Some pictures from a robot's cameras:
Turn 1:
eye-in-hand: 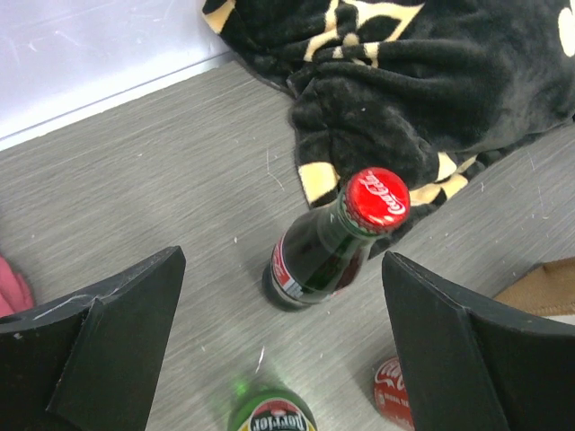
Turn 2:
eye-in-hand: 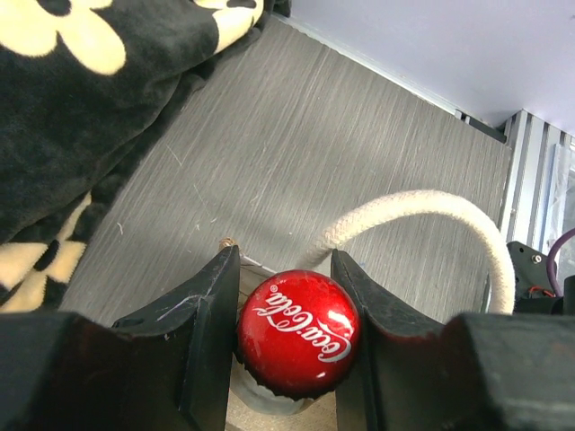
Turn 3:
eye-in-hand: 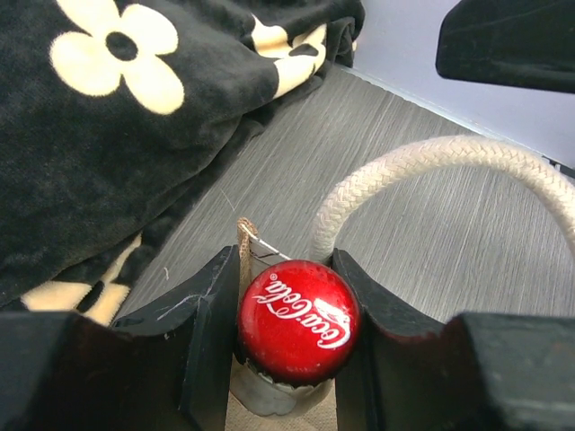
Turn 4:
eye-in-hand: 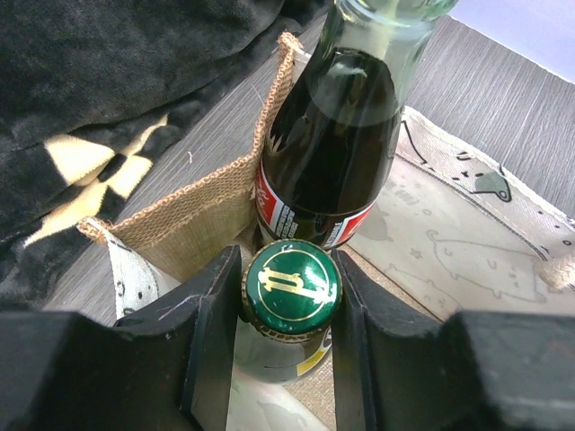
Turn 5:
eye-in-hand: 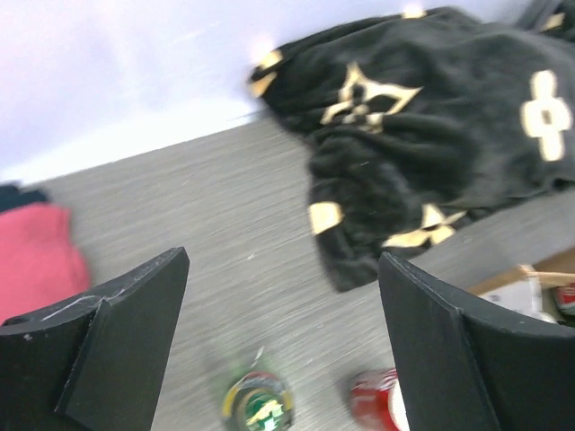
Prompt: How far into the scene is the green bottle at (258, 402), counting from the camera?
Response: Approx. 22.3 centimeters

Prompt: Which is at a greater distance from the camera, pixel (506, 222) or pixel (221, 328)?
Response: Pixel (506, 222)

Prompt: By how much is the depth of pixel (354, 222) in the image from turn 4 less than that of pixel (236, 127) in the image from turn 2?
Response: 24.5 centimeters

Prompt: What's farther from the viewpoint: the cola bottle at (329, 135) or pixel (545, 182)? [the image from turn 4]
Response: Pixel (545, 182)

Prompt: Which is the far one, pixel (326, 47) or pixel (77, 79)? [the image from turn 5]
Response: Pixel (326, 47)

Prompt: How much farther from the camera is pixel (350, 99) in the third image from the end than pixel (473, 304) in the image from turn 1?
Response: 34.1 centimeters

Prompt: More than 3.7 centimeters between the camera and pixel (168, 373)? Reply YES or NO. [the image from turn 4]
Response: YES

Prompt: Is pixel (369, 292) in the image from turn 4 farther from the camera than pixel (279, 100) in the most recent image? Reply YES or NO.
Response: NO

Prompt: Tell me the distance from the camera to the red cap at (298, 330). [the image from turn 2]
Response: Approx. 8.4 centimeters

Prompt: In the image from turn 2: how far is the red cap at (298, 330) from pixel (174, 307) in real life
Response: Approx. 3.0 centimeters

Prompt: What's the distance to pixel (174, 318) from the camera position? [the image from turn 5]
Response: Approx. 13.4 centimeters

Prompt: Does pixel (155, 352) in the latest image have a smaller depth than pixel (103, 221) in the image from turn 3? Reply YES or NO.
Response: YES

